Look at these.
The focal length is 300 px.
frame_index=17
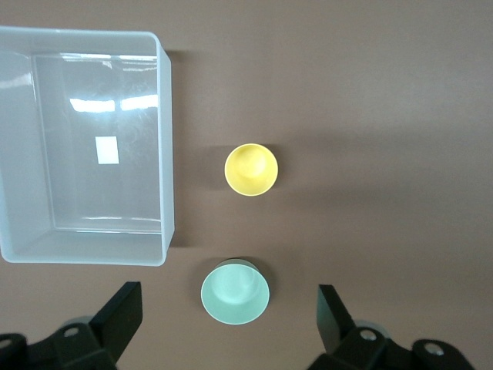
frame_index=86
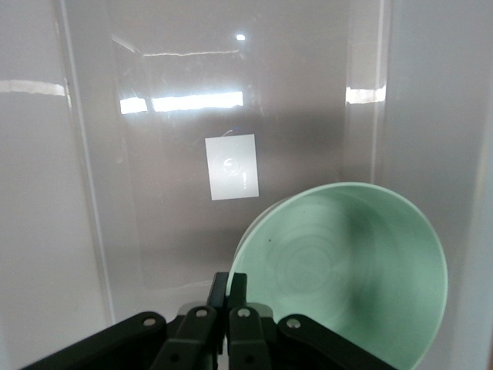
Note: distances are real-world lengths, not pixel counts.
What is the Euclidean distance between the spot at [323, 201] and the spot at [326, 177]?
Best guess: 3.3 cm.
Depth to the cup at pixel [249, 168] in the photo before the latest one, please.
51.3 cm from the camera.
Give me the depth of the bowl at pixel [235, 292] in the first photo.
Depth: 56.8 cm.
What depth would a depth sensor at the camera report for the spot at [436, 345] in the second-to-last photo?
Its depth is about 9.6 cm.
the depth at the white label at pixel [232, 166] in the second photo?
22.1 cm, roughly.
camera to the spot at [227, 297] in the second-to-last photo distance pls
Approximately 57.0 cm.
